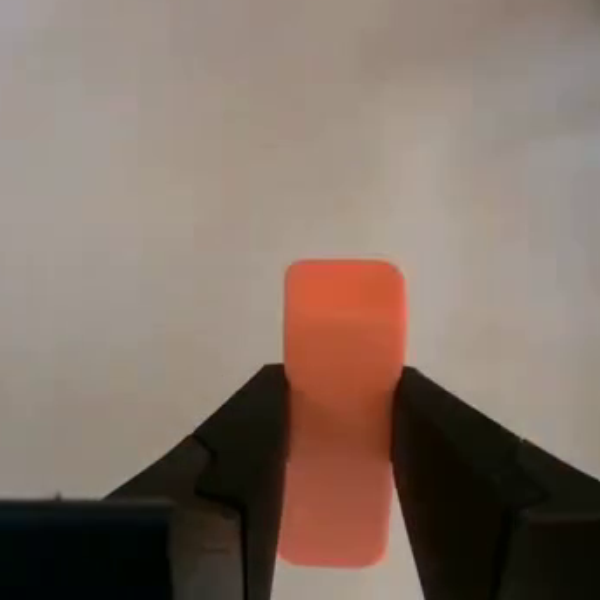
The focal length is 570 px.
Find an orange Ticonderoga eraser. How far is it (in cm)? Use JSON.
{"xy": [344, 293], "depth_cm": 9.5}
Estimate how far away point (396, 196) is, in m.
0.237
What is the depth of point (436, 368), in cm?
23.9
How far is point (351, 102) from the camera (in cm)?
22.9
